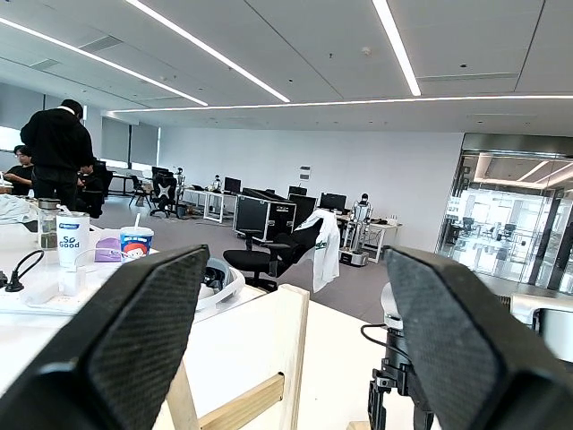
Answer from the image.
<question>distance from camera to the headset near (x=229, y=284) in cm? Round it.</question>
<answer>about 74 centimetres</answer>
<question>Next, the distance between the spot at (x=16, y=305) and the headset near (x=229, y=284). Answer in cm. Round it.</question>
<answer>about 45 centimetres</answer>
<question>How far off is the spot at (x=260, y=311) from whoever took this picture in cm? Round it.</question>
<answer>about 76 centimetres</answer>
<question>How far away does the spot at (x=42, y=227) sit from the point where this was shot in cm? Round it.</question>
<answer>about 97 centimetres</answer>
<question>Which object, the spot at (x=4, y=326) or the spot at (x=107, y=253), has more distance to the camera?</question>
<answer>the spot at (x=107, y=253)</answer>
<question>Quick one: depth of the spot at (x=16, y=305) in cm? Round it.</question>
<answer>about 57 centimetres</answer>
